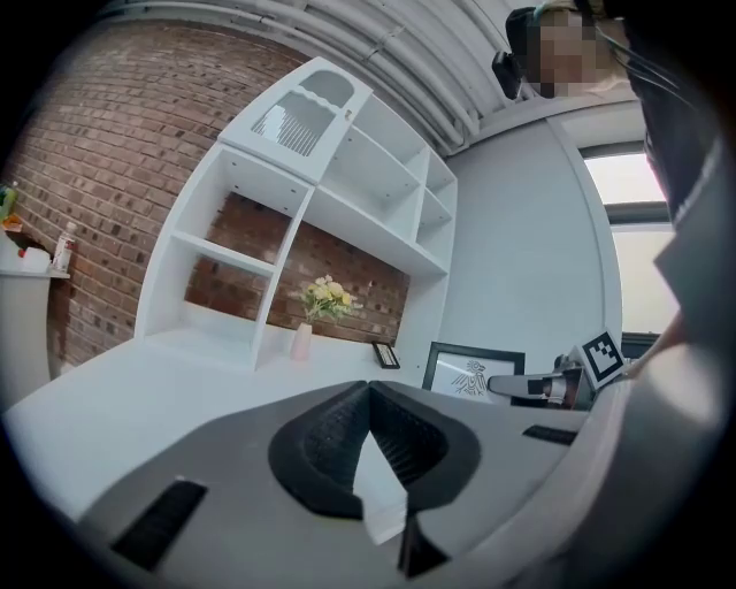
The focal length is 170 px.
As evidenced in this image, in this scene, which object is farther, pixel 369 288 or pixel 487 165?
pixel 487 165

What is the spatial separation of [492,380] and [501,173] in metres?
1.554

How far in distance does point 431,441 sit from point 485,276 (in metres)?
1.162

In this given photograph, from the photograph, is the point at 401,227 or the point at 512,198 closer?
the point at 401,227

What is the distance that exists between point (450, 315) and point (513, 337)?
41.1 centimetres

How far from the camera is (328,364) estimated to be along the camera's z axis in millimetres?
587

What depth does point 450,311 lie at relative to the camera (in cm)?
108.3

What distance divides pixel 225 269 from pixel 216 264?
4.1 centimetres

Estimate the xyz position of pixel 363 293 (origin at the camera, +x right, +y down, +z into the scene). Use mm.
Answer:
(-14, 8, 900)

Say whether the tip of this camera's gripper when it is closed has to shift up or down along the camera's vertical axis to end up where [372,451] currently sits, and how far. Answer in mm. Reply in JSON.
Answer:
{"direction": "down", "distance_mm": 198}

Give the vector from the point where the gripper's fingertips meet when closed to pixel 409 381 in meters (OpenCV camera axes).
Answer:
(0.165, 0.304, 0.530)

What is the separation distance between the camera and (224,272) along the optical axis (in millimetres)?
536

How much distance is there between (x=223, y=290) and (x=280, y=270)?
364 millimetres

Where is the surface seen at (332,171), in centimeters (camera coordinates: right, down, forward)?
(-15.3, -54.5, 68.6)

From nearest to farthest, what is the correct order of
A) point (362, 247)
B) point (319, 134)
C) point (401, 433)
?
point (401, 433)
point (319, 134)
point (362, 247)

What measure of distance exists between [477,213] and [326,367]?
1.382 metres

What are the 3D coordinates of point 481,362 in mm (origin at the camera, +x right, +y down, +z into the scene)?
(178, 110, 230)

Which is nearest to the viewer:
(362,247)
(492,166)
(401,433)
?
(401,433)

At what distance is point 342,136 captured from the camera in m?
0.437

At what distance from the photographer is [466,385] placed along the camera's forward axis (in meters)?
0.226

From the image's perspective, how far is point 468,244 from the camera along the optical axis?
1099 mm

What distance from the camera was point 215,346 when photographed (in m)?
0.368

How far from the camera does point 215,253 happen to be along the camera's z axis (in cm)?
32.4

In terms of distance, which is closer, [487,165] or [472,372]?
[472,372]

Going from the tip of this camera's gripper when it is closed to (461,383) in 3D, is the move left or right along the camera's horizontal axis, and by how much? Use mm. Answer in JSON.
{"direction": "right", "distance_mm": 139}

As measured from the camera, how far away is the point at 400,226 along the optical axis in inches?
27.93

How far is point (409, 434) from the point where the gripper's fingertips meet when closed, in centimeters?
4.8
